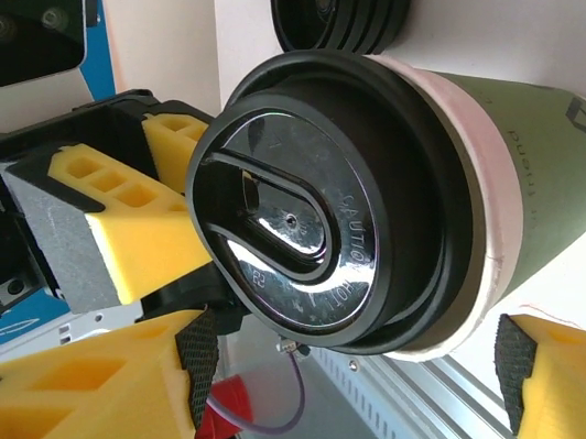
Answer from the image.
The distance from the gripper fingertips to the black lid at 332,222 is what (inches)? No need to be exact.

~1 in

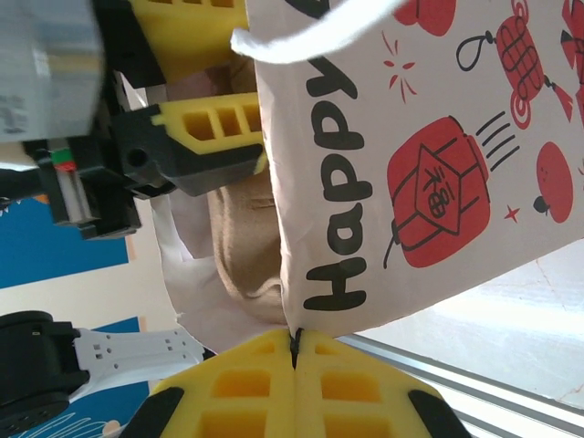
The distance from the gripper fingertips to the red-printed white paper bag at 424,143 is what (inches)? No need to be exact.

~3 in

